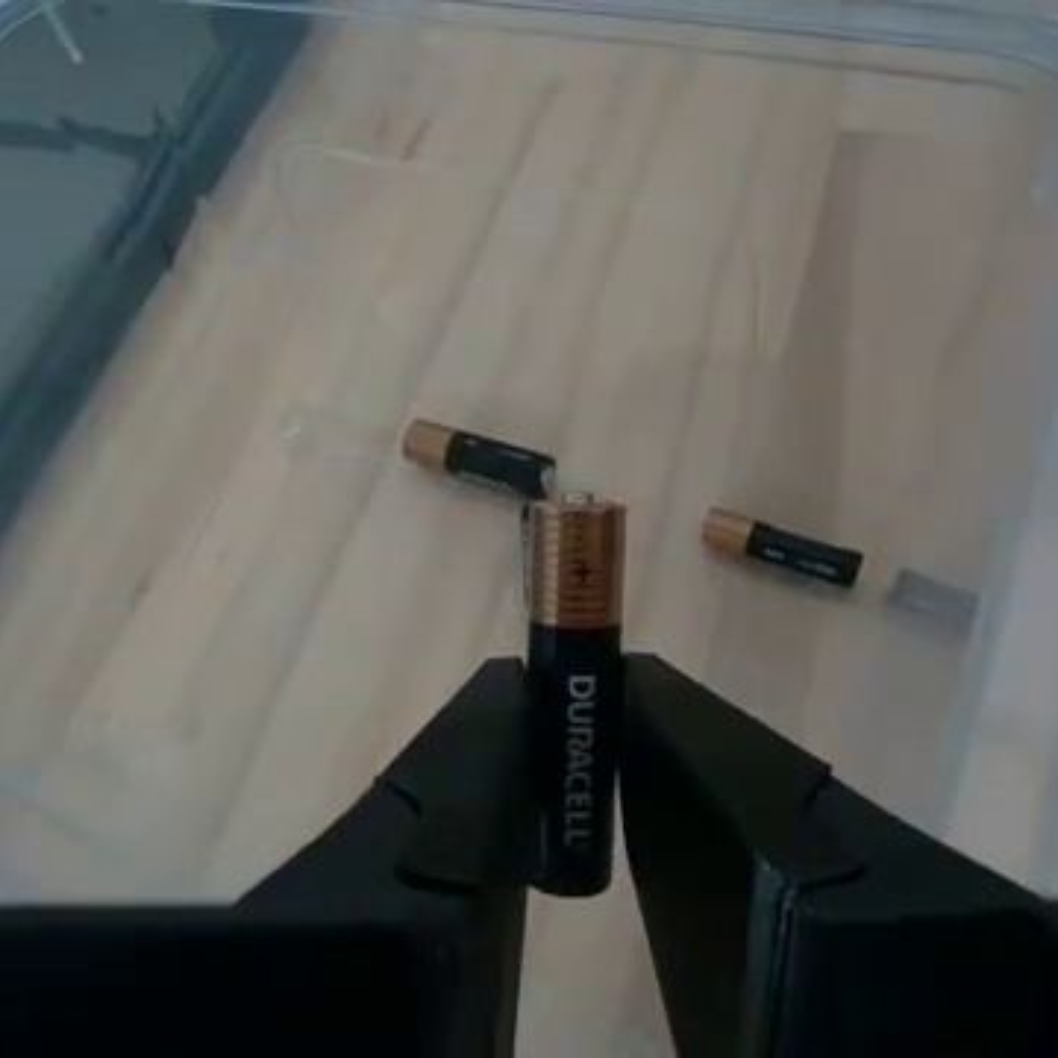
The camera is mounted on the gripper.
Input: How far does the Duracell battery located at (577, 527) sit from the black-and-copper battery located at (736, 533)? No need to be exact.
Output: 19cm
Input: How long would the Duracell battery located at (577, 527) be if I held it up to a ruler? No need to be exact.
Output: 4cm
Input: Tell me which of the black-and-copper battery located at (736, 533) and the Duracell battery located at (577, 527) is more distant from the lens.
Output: the black-and-copper battery
